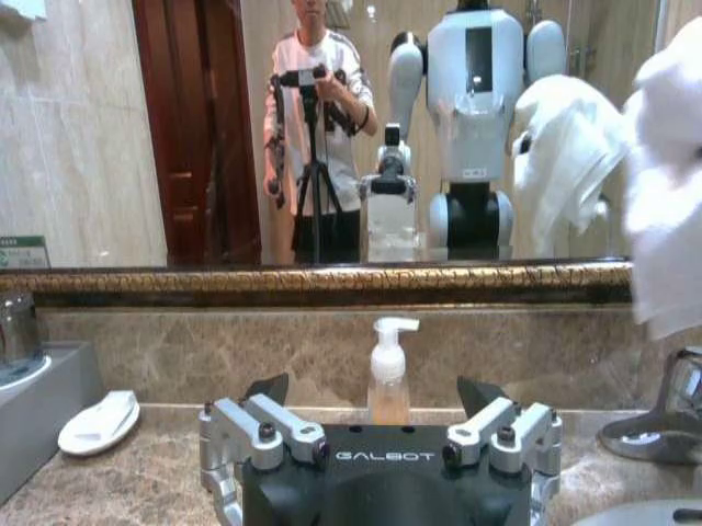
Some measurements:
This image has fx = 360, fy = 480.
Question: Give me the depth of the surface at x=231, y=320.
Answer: approximately 55.5 centimeters

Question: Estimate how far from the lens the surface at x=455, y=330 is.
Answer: approximately 53.3 centimeters

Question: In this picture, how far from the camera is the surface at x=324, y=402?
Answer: approximately 57.0 centimeters

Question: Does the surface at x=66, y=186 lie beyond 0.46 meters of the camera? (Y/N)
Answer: Y

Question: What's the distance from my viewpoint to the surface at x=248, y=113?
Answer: approximately 184.5 centimeters

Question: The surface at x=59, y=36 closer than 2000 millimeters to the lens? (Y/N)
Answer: Y

